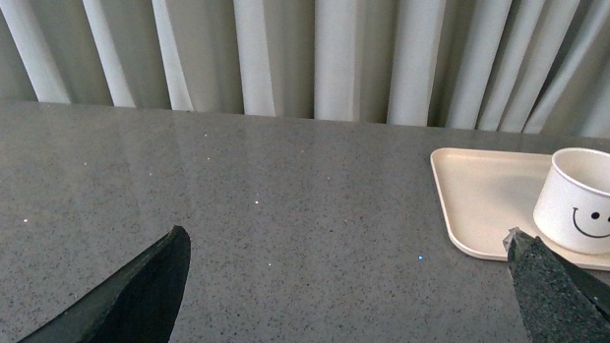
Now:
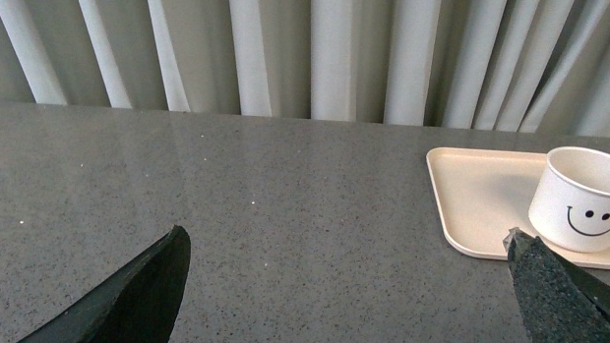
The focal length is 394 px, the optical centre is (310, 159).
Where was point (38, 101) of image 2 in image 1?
[41, 100]
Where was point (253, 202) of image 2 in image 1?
[256, 202]
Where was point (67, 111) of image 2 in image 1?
[70, 110]
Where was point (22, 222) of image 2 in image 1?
[25, 220]
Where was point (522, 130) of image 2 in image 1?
[527, 131]
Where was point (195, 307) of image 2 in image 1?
[199, 306]
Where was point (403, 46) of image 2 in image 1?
[408, 47]
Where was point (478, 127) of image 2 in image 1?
[482, 128]
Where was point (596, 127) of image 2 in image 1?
[601, 128]
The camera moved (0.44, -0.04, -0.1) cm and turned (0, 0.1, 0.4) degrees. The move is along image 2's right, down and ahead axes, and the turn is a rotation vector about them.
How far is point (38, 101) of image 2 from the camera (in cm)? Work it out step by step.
In image 1: (41, 100)
Lens distortion: small
Without the rotation = (41, 100) rotated by (0, -0.1, -0.4) degrees = (40, 102)
Disparity in x = 40 − 38 = 2 px, too small to triangulate
Depth ≈ 75.1 cm
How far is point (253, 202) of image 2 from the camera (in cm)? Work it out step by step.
In image 1: (256, 202)
Lens distortion: small
Without the rotation = (256, 202) rotated by (0, -0.1, -0.4) degrees = (256, 202)
Disparity in x = 256 − 253 = 3 px, too small to triangulate
Depth ≈ 49.7 cm
